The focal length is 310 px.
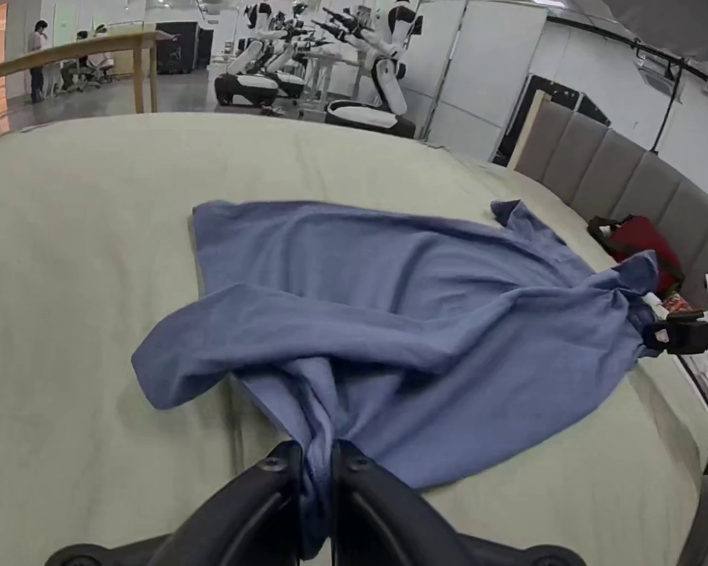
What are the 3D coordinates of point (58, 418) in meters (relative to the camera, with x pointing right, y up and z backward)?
(-0.162, -0.073, -0.109)

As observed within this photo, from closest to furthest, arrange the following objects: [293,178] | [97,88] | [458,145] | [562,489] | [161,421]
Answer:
[161,421]
[562,489]
[293,178]
[458,145]
[97,88]

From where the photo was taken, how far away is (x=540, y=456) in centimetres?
17.6

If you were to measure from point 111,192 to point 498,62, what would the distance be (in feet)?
10.258

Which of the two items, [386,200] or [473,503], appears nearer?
[473,503]

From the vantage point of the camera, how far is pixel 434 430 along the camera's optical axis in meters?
0.165

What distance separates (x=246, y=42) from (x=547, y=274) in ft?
12.488

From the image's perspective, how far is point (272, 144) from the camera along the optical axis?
1.847ft

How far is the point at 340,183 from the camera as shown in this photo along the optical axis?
0.467m

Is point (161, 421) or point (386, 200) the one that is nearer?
point (161, 421)

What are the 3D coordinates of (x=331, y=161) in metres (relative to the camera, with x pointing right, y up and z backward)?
(-0.037, 0.221, -0.548)

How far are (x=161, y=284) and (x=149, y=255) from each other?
4.4 centimetres

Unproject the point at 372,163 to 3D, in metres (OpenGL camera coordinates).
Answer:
(0.041, 0.241, -0.610)

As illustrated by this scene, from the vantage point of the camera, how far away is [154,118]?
0.626 metres

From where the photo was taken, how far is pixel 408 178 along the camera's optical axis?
0.591m

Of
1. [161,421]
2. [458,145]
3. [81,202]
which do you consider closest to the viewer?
[161,421]

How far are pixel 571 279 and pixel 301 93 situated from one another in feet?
15.516

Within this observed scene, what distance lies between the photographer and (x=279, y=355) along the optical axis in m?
0.147

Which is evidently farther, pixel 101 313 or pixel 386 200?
pixel 386 200

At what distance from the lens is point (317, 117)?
10.323ft

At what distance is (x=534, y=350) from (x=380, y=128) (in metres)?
2.368

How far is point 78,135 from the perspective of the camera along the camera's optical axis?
18.31 inches

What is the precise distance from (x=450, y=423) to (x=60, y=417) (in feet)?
0.754
